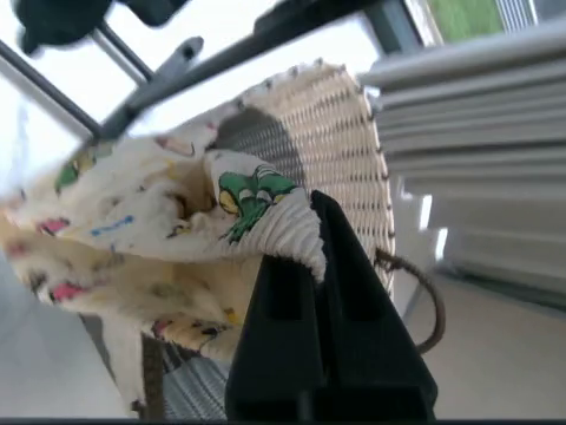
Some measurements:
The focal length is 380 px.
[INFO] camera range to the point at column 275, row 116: 512 mm
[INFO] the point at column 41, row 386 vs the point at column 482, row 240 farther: the point at column 482, row 240
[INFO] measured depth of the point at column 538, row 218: 998 mm
